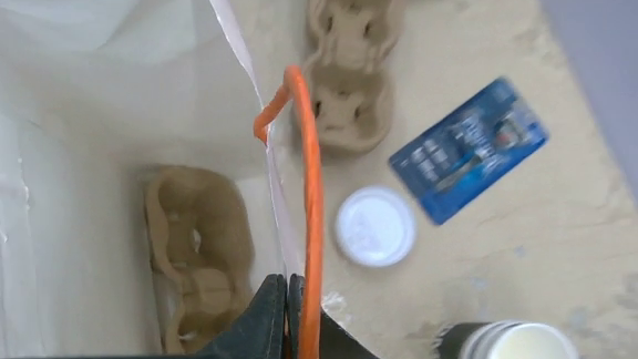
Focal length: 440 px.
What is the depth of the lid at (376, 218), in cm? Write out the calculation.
True span: about 9.3 cm
Endpoints: (376, 186), (376, 266)
Span in pixels = 266 - 186 = 80 px
Depth = focal length * true span / span in pixels = 440 * 9.3 / 80 = 51.2 cm
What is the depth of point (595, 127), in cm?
56.9
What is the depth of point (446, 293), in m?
0.524
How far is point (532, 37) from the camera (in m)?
0.574
